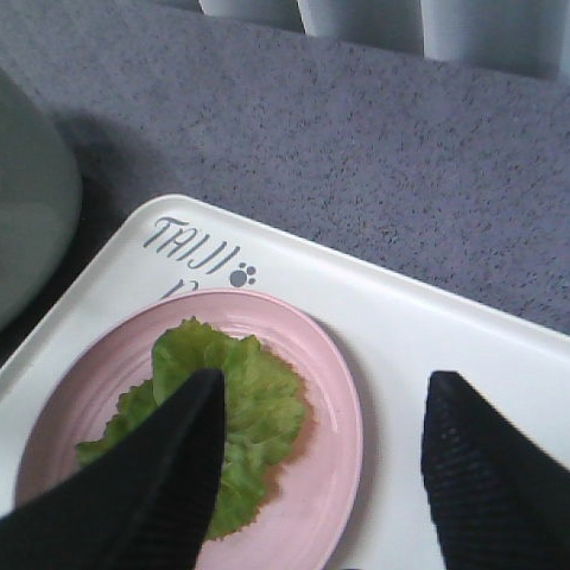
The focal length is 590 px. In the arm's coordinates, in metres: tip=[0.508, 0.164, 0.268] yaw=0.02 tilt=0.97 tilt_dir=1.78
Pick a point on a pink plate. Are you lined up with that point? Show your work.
Pink plate: at (295, 533)
Spot straight below the gripper: (431, 553)
Error right in the image ≈ -0.068 m
Error up in the image ≈ 0.010 m
Image right, in the arm's axes = (cos(yaw), sin(yaw)) = (cos(0.02), sin(0.02)) = (1.000, 0.020)
Image up, in the arm's axes = (-sin(yaw), cos(yaw)) = (-0.020, 1.000)
Move = error right × image right + error up × image up = -0.068 × (1.000, 0.020) + 0.010 × (-0.020, 1.000) = (-0.068, 0.009) m
Target = tip + move = (0.508, 0.164) + (-0.068, 0.009) = (0.440, 0.173) m
Length of the move = √((-0.068)² + 0.009²) = 0.069 m
Lined up (within 0.02 m)? 0.069 ≥ 0.02, so no
